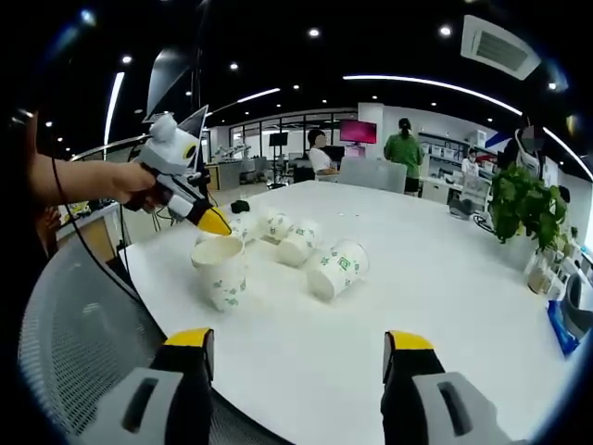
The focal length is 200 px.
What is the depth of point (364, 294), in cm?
28.6
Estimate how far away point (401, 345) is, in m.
0.082
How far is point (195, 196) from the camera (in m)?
0.262
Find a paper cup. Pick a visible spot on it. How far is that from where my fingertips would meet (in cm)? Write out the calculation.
Where the fingertips would meet: at (313, 319), depth ≈ 12.8 cm
Paper cup: at (295, 249), depth ≈ 33.7 cm
Ahead = object depth − fingertip depth = 33.7 − 12.8 = 20.9 cm
Right of the fingertips ≈ -1.4 cm
Down from the fingertips ≈ -3.8 cm
Straight-line distance = √(ahead² + right² + down²) = √(20.9² + (-1.4)² + (-3.8)²) = 21.3 cm
